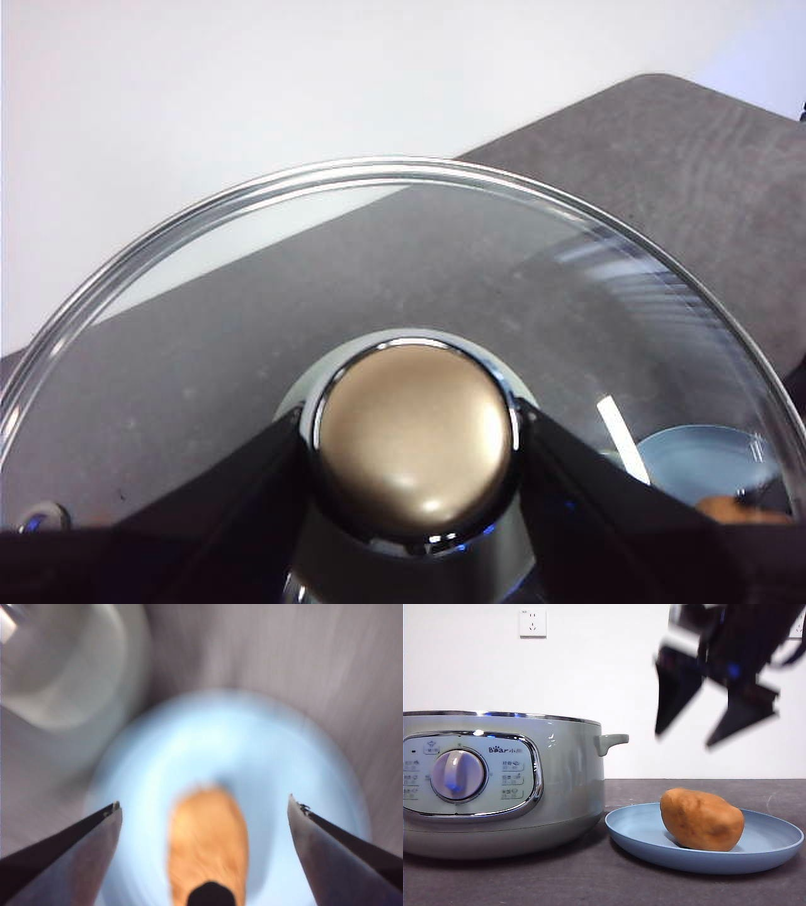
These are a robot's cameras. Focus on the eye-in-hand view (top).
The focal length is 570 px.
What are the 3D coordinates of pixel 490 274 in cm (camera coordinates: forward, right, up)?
(73.7, 10.1, 3.6)

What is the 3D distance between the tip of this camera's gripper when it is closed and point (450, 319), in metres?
0.556

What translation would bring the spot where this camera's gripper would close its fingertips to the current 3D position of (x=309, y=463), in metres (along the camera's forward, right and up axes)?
(-0.019, -0.020, -0.005)

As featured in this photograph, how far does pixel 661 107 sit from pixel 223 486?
3.571ft

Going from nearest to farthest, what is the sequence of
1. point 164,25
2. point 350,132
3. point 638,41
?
point 164,25, point 350,132, point 638,41

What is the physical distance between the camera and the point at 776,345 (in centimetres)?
61.4

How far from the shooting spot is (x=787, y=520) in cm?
15.5

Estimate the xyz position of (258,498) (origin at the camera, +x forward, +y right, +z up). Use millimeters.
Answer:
(90, -24, -31)

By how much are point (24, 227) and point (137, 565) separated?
708 mm

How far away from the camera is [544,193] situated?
0.205 m

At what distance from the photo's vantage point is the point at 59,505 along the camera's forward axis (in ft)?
1.842

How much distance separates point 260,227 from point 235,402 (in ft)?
0.937

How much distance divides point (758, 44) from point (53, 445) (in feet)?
4.902

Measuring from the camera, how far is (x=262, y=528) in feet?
0.310

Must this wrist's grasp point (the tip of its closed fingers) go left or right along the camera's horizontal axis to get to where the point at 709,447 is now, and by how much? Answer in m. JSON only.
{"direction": "right", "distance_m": 0.271}

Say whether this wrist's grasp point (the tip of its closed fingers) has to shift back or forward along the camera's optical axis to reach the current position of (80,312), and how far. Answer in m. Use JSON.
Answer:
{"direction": "forward", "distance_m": 0.038}

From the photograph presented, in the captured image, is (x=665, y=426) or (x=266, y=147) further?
(x=266, y=147)

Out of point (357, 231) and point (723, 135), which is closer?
point (357, 231)

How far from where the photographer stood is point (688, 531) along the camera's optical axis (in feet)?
0.217

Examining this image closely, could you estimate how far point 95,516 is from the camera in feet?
1.799

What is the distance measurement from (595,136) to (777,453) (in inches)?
34.74

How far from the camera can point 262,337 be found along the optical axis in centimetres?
69.6

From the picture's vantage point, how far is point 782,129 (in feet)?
2.997

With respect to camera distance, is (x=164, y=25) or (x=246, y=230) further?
(x=246, y=230)

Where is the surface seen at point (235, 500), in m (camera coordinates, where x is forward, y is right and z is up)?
(0.088, -0.027, -0.030)

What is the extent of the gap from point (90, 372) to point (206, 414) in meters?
0.176

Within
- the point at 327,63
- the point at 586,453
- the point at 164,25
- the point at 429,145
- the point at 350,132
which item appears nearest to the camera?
the point at 586,453
